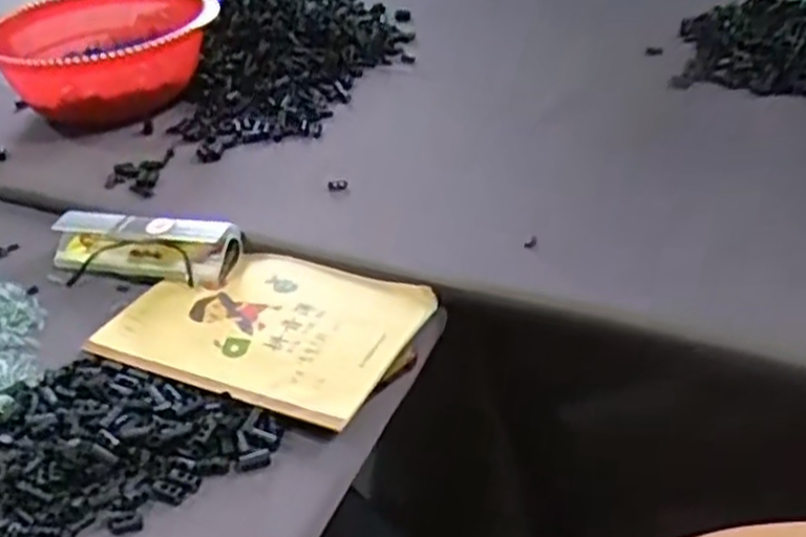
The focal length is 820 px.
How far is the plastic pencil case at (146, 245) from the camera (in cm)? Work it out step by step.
Endpoints: (51, 228), (242, 240)
True size ~ 14.9 cm
Apparent size = sqrt((242 - 51)**2 + (240 - 228)**2) = 191 px
Distance from the camera = focal length * true size / apparent size = 820 * 14.9 / 191 = 64.0 cm
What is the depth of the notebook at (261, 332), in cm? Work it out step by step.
Endpoints: (85, 349), (436, 298)
True size ~ 24.8 cm
Apparent size = sqrt((436 - 85)**2 + (349 - 298)**2) = 355 px
Distance from the camera = focal length * true size / apparent size = 820 * 24.8 / 355 = 57.3 cm
